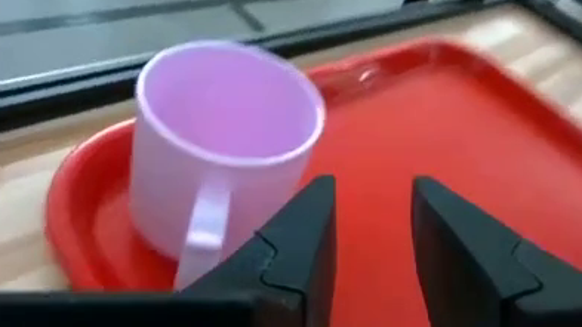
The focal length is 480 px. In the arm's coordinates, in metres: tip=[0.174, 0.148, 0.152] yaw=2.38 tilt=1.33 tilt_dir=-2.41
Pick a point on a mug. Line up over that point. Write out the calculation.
Mug: at (230, 105)
Going straight down, the gripper lands: below the picture
Offset right in the picture ≈ -0.046 m
Offset up in the picture ≈ 0.150 m
Picture right, in the arm's axes = (cos(yaw), sin(yaw)) = (cos(2.38), sin(2.38)) = (-0.724, 0.690)
Picture up, in the arm's axes = (-sin(yaw), cos(yaw)) = (-0.690, -0.724)
Move = offset right × picture right + offset up × picture up = -0.046 × (-0.724, 0.690) + 0.150 × (-0.690, -0.724) = (-0.070, -0.140) m
Target = tip + move = (0.174, 0.148) + (-0.070, -0.140) = (0.104, 0.008) m
Distance to move = √((-0.070)² + (-0.140)²) = 0.157 m
Lined up before the move (within 0.02 m)? 0.157 ≥ 0.02, so no
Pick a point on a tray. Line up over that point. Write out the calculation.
Tray: at (433, 116)
Going straight down, the gripper lands: below the picture
Offset right in the picture ≈ 0.130 m
Offset up in the picture ≈ 0.297 m
Picture right, in the arm's axes = (cos(yaw), sin(yaw)) = (cos(2.38), sin(2.38)) = (-0.724, 0.690)
Picture up, in the arm's axes = (-sin(yaw), cos(yaw)) = (-0.690, -0.724)
Move = offset right × picture right + offset up × picture up = 0.130 × (-0.724, 0.690) + 0.297 × (-0.690, -0.724) = (-0.299, -0.125) m
Target = tip + move = (0.174, 0.148) + (-0.299, -0.125) = (-0.125, 0.023) m
Distance to move = √((-0.299)² + (-0.125)²) = 0.324 m
Lined up before the move (within 0.02 m)? 0.324 ≥ 0.02, so no
